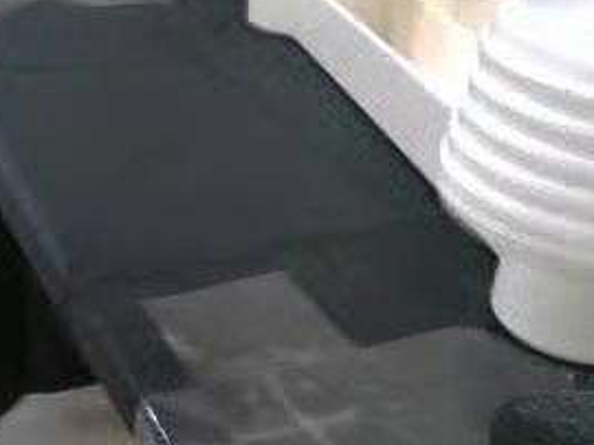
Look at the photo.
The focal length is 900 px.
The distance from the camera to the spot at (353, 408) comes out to 26.9 cm.
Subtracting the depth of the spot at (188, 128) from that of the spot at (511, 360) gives -12.7 cm.
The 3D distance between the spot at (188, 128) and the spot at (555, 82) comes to 20.6 cm.
